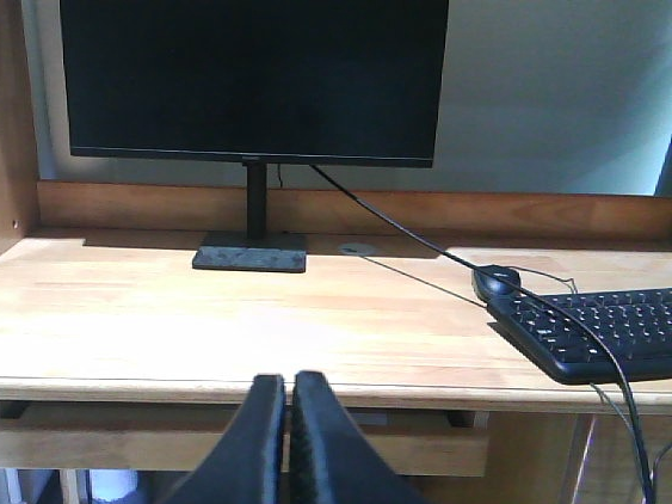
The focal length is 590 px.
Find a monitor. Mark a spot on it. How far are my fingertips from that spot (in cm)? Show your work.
Where the fingertips would meet: at (293, 414), depth ≈ 12.0 cm
Monitor: at (256, 78), depth ≈ 83.2 cm
Forward = object depth - fingertip depth = 83.2 - 12.0 = 71.2 cm
Right of the fingertips ≈ -5.2 cm
Down from the fingertips ≈ -29.5 cm
Straight-line distance = √(forward² + right² + down²) = √(71.2² + (-5.2)² + (-29.5)²) = 77.2 cm
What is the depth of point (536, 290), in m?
0.841
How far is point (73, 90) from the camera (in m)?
0.839
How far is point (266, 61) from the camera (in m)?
0.825
